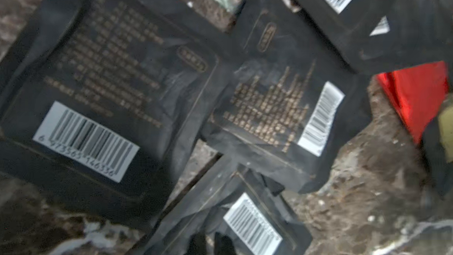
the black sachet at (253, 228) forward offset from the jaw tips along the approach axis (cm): 3
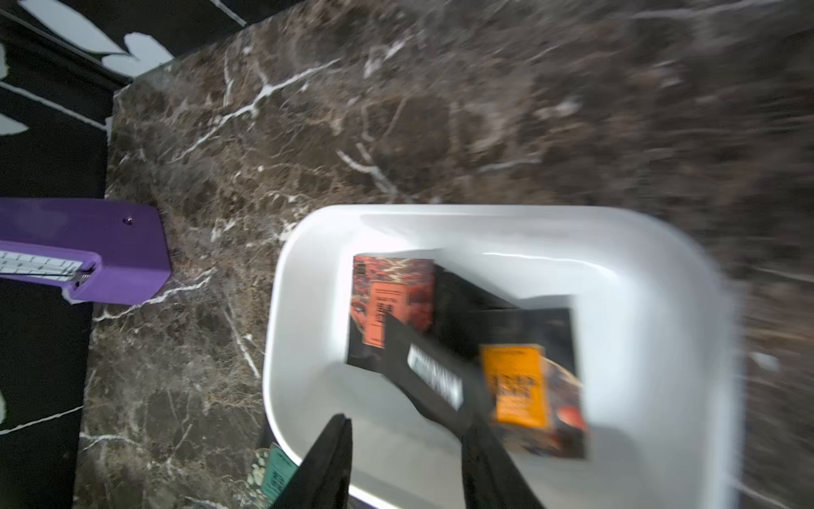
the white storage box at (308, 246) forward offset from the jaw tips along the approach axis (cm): 13
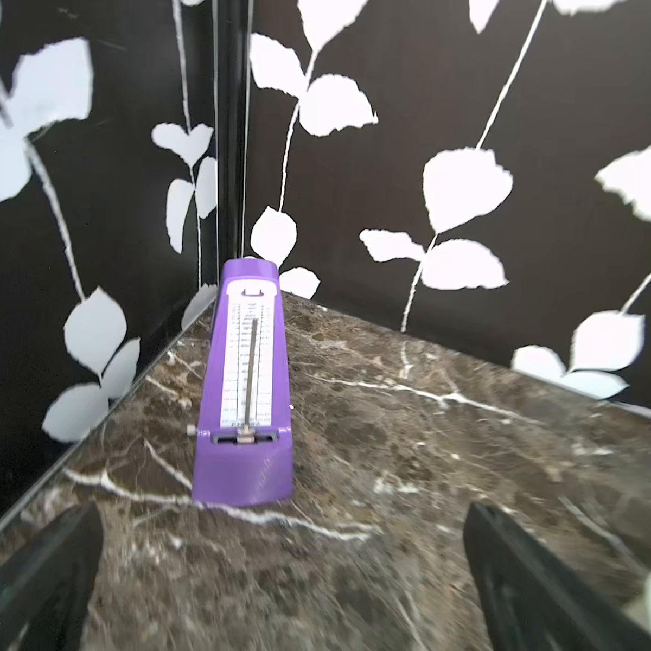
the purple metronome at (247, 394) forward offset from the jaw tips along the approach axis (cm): 17
